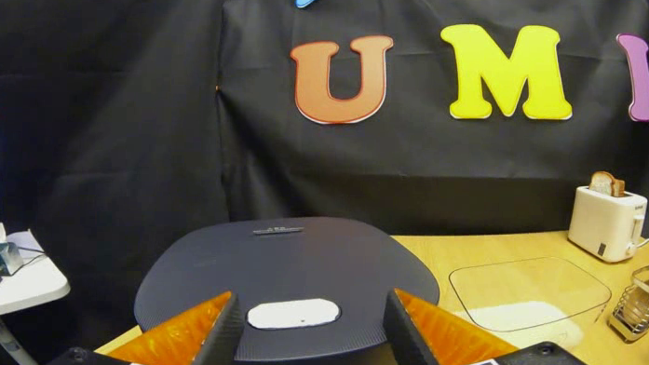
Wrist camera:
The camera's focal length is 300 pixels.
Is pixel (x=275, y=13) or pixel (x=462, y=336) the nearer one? Pixel (x=462, y=336).
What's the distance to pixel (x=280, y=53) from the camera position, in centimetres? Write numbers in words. Eighty-four centimetres.
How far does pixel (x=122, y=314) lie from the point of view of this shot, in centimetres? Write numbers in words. Seventy centimetres.
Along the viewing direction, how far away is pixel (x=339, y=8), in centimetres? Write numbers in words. Seventy-five centimetres.
